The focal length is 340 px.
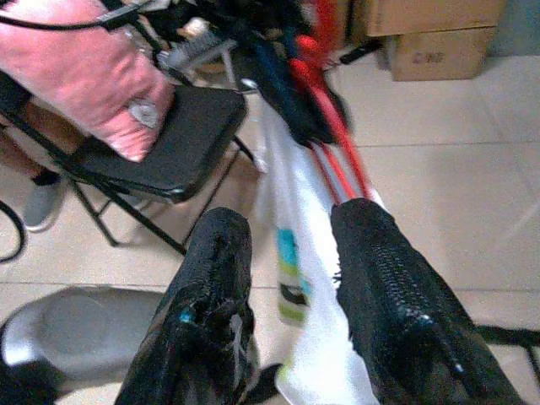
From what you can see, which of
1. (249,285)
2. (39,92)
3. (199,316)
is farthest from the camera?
(39,92)

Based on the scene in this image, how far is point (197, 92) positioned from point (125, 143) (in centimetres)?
24.8

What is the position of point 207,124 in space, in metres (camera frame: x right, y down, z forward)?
(-0.171, -0.182, 0.857)

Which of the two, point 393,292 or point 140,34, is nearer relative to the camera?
point 393,292

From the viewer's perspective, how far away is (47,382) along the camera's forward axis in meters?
0.274

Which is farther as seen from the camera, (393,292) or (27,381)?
(27,381)

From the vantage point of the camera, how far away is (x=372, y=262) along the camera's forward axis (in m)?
0.069

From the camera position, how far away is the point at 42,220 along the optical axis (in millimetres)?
1193

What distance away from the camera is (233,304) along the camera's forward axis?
0.220ft

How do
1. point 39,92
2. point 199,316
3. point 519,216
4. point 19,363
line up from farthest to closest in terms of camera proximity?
1. point 519,216
2. point 39,92
3. point 19,363
4. point 199,316

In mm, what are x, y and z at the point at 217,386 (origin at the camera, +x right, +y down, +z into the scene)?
(-11, 36, 64)

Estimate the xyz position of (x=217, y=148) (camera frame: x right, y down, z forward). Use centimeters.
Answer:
(-13.9, -11.6, 82.4)

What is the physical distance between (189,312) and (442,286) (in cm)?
4.8

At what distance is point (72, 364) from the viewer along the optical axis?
27.8cm

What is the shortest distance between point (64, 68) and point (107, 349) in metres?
0.619

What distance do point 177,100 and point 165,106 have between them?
5.4 cm

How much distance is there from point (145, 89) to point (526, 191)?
113.4 cm

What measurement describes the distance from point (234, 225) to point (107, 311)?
0.279 meters

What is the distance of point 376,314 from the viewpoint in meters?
0.062

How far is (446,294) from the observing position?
64 mm

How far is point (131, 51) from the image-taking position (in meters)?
0.784

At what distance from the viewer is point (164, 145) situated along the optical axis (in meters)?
0.834
